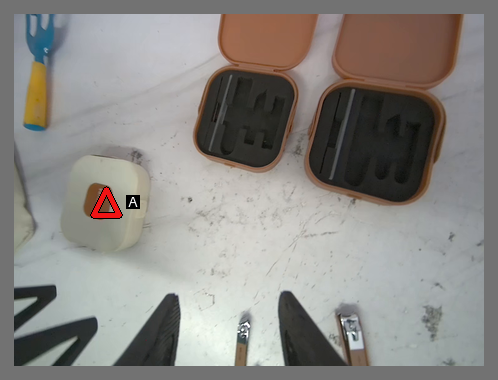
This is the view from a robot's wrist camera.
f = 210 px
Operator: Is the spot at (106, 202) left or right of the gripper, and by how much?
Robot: Left by 14.9 cm
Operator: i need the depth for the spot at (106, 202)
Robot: 25.8 cm
